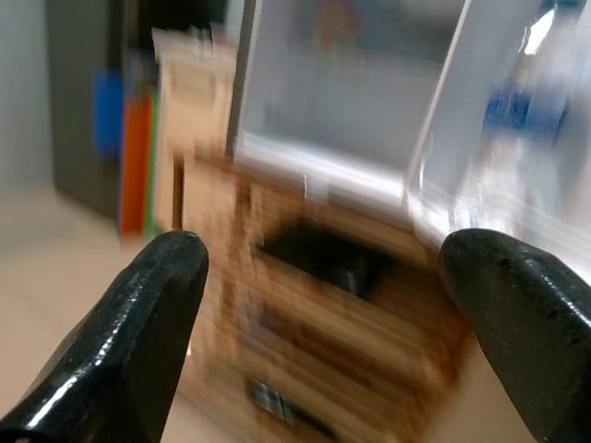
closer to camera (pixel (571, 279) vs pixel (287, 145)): Pixel (571, 279).
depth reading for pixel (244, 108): 0.658 m.
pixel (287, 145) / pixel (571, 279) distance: 0.694 m.
